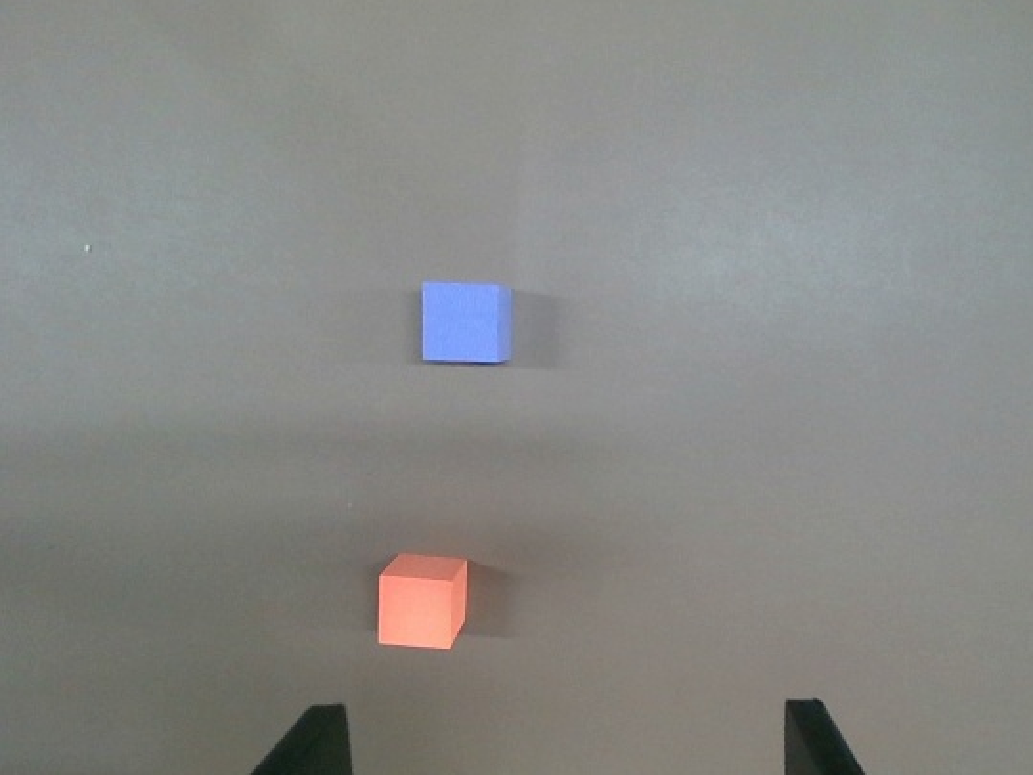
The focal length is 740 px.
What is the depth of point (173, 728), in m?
0.708
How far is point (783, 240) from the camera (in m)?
0.618
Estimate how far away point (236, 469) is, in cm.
66.5
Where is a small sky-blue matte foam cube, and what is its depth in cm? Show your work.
Pixel: (465, 316)
Edge pixels: (467, 284), (467, 362)
Apparent size = 362 - 284 = 78 px
Actual size ≈ 6.0 cm
Depth = focal length * actual size / apparent size = 740 * 6.0 / 78 = 56.9 cm
